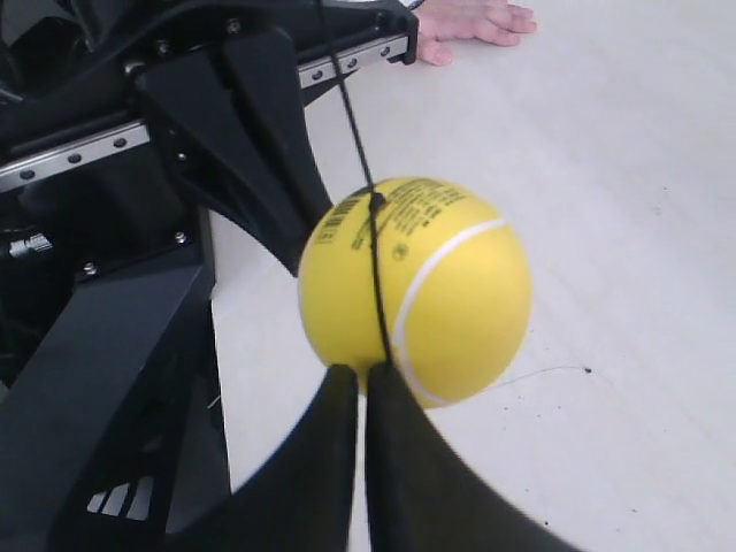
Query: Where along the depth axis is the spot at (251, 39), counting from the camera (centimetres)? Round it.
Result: 17 cm
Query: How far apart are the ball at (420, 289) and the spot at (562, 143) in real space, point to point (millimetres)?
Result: 385 mm
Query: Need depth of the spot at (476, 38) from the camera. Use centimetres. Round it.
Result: 60 cm
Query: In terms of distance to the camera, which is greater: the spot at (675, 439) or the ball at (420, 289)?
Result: the spot at (675, 439)
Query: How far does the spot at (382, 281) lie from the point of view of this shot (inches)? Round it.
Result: 4 in
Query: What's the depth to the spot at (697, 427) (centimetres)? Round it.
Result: 28 cm
